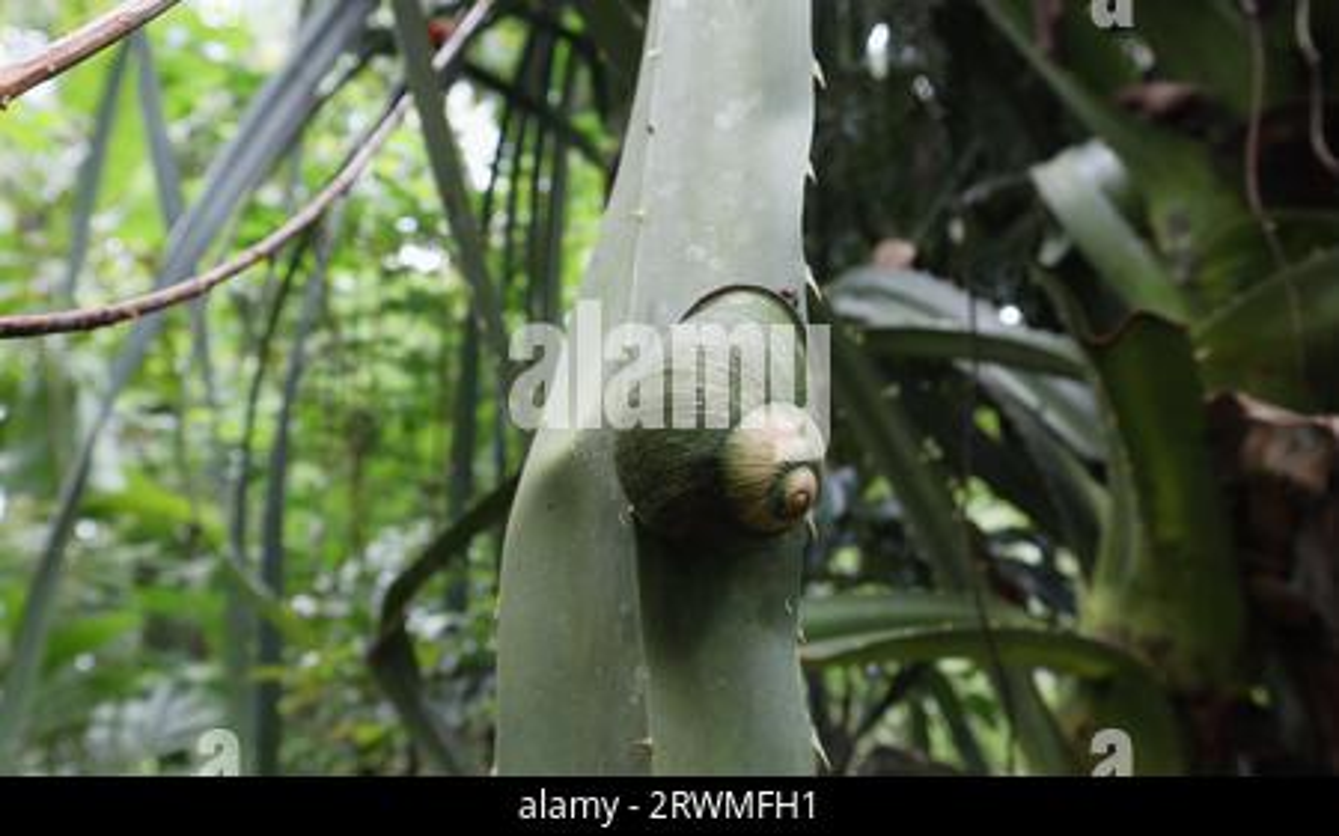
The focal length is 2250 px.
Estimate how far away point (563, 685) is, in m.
0.444
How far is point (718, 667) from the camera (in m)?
0.433
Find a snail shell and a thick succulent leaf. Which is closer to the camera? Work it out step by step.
Snail shell: at (721, 444), depth ≈ 43.5 cm
Thick succulent leaf: at (1164, 516), depth ≈ 77.1 cm
Comparison: 43.5 < 77.1
Answer: snail shell
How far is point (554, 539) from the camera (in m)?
0.454
